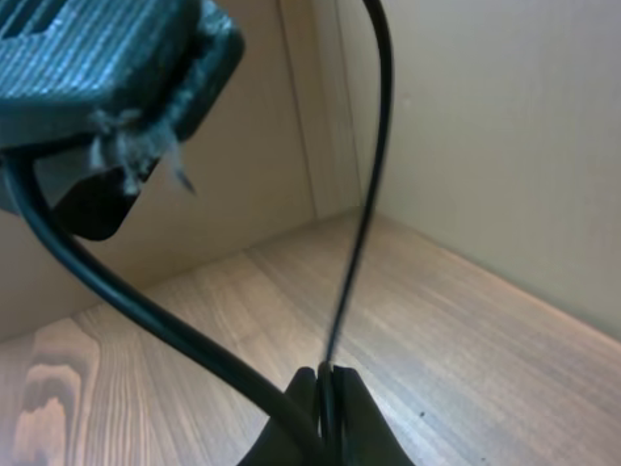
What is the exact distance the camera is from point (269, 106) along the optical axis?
77.6 centimetres

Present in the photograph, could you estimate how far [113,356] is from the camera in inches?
24.49

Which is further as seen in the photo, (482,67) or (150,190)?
(150,190)

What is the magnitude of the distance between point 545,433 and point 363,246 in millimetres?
418

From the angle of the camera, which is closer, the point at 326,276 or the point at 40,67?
the point at 40,67

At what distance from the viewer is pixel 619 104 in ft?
1.274

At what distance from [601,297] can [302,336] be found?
0.371 m

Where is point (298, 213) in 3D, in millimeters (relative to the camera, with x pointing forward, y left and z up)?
(868, 23, 40)

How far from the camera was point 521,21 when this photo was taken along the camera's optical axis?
1.474 feet

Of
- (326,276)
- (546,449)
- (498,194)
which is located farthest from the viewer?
(326,276)

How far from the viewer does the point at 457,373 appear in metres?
0.475

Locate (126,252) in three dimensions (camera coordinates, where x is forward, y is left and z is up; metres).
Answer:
(0.749, 0.317, -0.034)

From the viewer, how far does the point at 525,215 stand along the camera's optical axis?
53.9 centimetres

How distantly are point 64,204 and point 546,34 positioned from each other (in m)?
0.484

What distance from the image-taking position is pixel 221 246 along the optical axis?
0.819 meters

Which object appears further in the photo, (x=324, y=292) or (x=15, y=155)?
(x=324, y=292)

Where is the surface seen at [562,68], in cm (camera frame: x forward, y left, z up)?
(42.7, -26.2, 17.1)

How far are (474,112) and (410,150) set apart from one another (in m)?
0.164

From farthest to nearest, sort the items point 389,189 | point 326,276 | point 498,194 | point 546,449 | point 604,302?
point 389,189 → point 326,276 → point 498,194 → point 604,302 → point 546,449

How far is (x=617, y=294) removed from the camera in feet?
1.505

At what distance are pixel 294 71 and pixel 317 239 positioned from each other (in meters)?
0.313

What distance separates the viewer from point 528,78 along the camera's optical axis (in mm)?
467

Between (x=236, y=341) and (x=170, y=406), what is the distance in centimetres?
11.9
